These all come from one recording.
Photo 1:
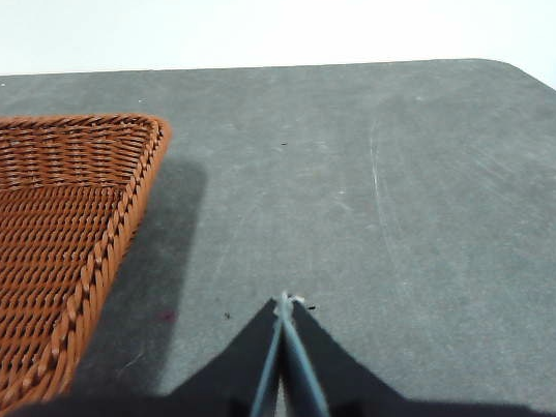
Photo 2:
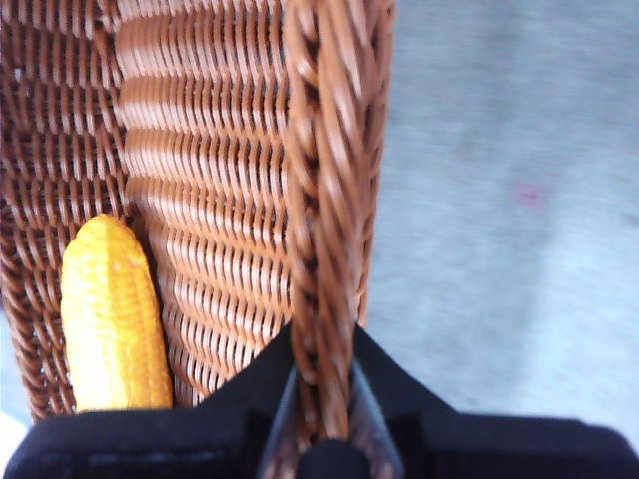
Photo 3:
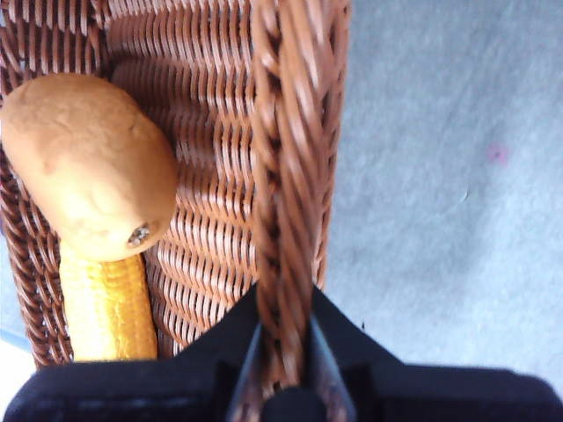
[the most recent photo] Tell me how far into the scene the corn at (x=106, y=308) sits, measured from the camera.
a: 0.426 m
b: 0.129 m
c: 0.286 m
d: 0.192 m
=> d: 0.192 m
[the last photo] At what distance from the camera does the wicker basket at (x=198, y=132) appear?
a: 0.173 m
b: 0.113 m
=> a: 0.173 m
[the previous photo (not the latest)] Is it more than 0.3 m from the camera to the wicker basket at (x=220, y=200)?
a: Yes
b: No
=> b: No
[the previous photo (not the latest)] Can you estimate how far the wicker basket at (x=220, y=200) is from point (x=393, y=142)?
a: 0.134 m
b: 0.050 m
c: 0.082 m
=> c: 0.082 m
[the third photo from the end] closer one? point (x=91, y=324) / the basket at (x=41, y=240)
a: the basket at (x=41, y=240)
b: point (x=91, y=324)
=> b: point (x=91, y=324)
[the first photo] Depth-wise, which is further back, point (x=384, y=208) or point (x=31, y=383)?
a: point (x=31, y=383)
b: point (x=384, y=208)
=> b: point (x=384, y=208)
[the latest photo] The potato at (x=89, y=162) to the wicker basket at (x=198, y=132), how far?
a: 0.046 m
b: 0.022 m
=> a: 0.046 m
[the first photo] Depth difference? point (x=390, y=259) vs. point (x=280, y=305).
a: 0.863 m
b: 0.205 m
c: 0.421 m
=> b: 0.205 m
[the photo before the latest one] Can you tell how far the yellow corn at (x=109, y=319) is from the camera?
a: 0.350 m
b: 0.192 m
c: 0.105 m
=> b: 0.192 m
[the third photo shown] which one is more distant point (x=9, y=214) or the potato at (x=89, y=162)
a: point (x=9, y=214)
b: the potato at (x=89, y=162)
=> a: point (x=9, y=214)
